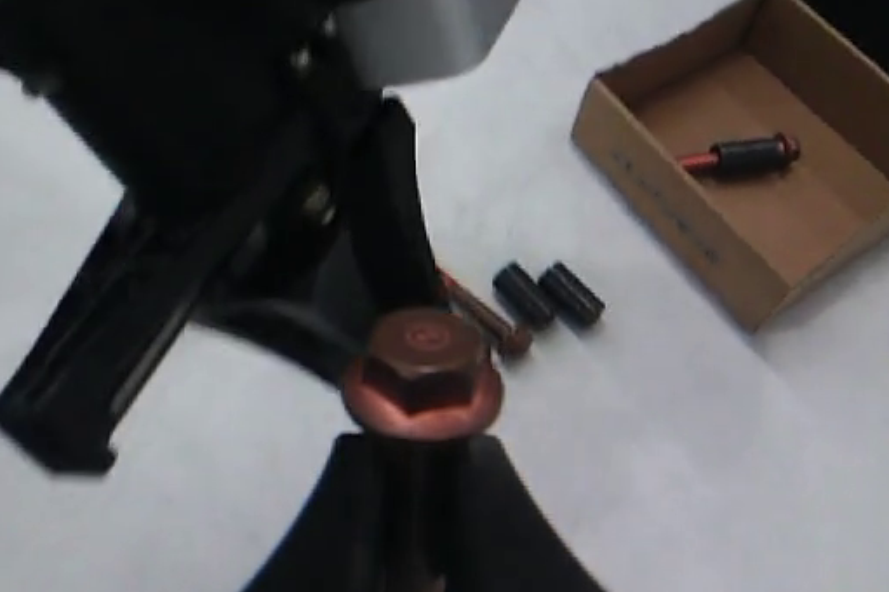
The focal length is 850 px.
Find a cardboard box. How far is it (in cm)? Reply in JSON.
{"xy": [663, 202], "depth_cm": 45.6}
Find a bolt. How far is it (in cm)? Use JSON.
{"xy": [420, 375], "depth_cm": 9.6}
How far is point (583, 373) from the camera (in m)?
0.430
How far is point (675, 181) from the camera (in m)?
0.440
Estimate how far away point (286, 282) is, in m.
0.173
